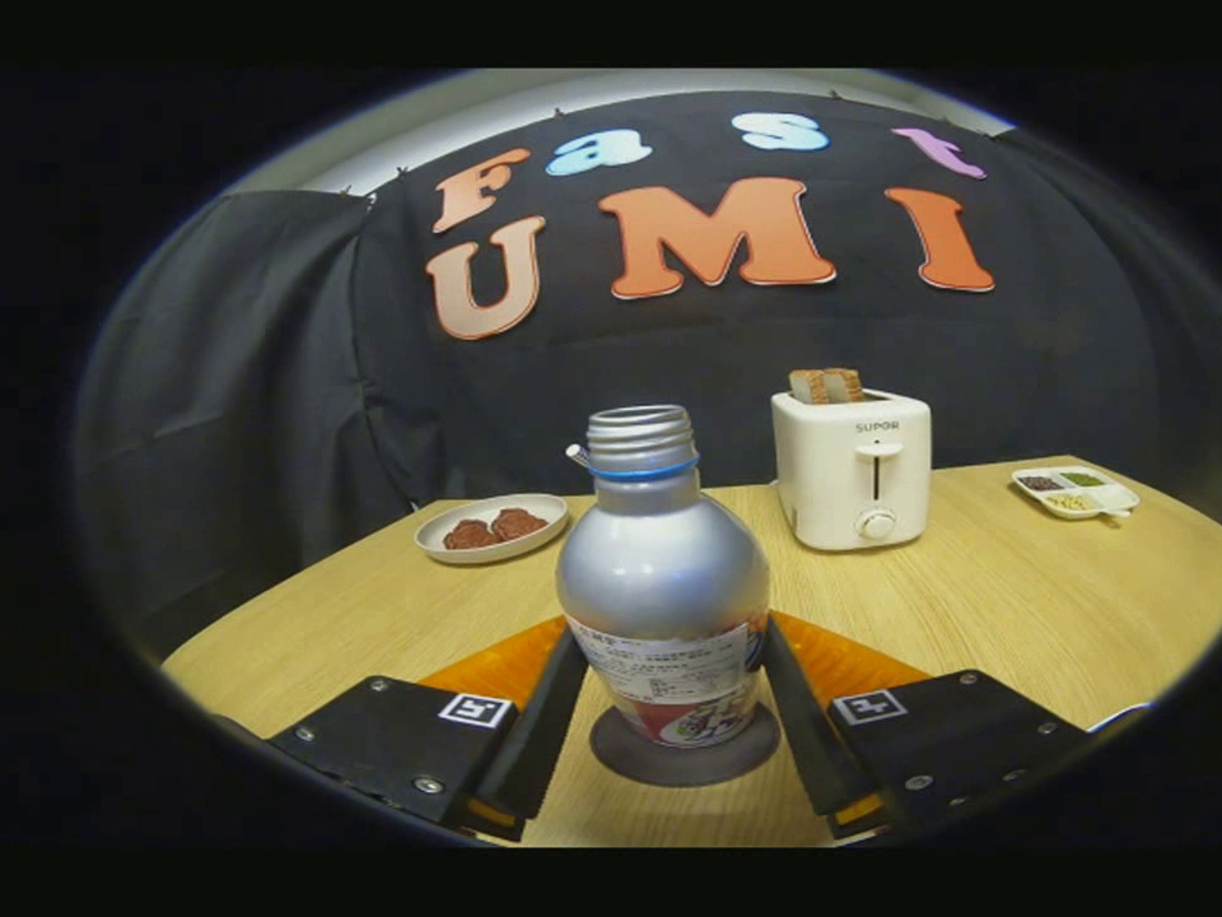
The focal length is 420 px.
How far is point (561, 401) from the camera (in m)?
0.781
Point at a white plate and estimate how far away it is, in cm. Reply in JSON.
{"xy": [540, 504], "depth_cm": 61.6}
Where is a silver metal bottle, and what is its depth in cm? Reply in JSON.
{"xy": [665, 568], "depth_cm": 10.6}
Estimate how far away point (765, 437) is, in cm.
69.5
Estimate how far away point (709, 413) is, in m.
0.709
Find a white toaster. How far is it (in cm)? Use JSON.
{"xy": [850, 447], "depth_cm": 31.7}
